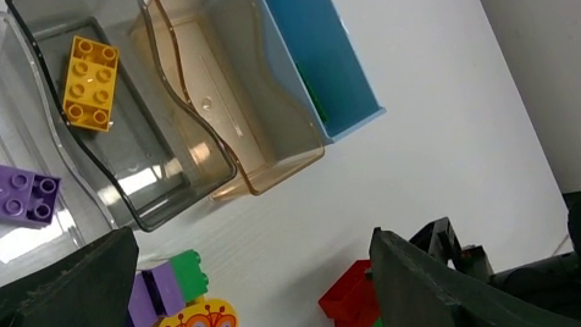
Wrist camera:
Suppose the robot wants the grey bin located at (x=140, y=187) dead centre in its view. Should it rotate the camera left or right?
left
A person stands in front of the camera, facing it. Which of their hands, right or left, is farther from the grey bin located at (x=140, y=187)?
left
